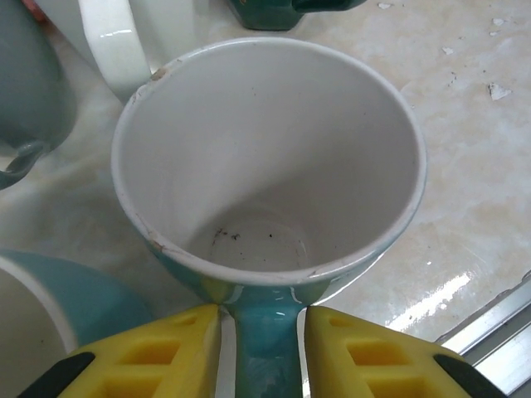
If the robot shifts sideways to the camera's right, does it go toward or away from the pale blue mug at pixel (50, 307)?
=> away from
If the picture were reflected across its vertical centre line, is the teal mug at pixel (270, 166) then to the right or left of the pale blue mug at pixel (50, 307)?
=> left
